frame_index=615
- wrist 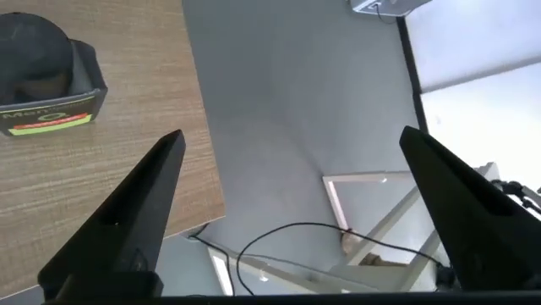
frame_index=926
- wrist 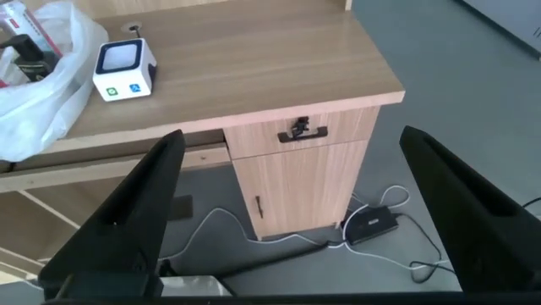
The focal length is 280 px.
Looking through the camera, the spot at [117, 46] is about 0.5 metres away.
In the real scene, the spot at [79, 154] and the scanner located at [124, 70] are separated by 0.2 metres, point to point.
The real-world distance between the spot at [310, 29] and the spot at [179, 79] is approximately 0.3 metres.
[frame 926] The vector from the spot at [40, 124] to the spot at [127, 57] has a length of 0.2 metres.
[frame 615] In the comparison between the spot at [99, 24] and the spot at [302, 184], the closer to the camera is the spot at [99, 24].
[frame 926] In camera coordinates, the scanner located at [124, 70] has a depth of 0.5 metres.
